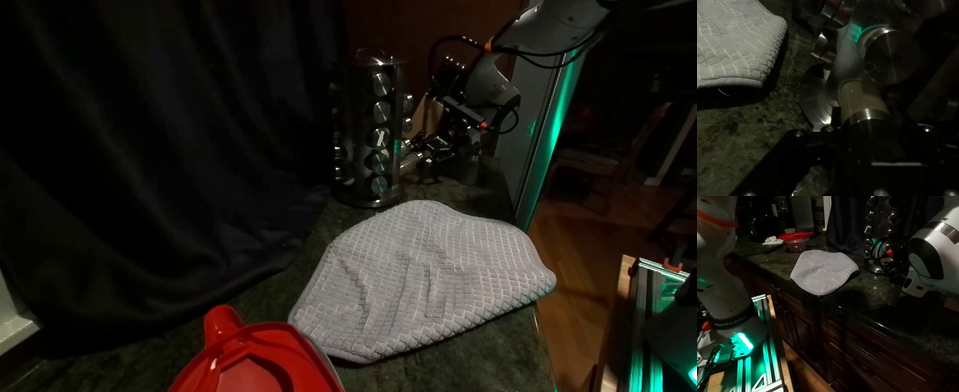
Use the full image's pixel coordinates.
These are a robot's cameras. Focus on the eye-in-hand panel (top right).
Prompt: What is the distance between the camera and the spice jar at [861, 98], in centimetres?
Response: It's roughly 16.2 cm from the lens.

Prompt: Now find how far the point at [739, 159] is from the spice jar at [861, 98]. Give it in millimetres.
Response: I'd say 128 mm.

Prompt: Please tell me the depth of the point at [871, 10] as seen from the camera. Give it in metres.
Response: 0.162 m, roughly.

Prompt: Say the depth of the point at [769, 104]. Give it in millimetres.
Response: It's roughly 258 mm from the lens.

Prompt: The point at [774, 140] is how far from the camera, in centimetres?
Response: Roughly 21.8 cm.

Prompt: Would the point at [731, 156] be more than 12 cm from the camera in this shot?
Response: Yep.

